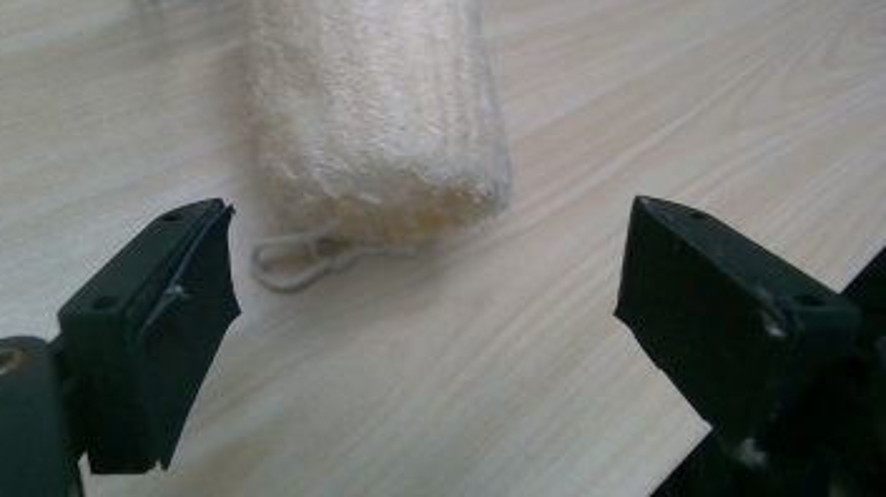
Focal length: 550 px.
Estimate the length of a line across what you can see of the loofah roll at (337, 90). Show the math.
Physical span ≈ 5.6 cm
Edges: (249, 94), (493, 84)
Apparent span = √((493 - 249)² + (94 - 84)²) = 244 px
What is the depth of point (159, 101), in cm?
15.9
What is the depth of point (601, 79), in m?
0.212
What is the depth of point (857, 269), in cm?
20.9
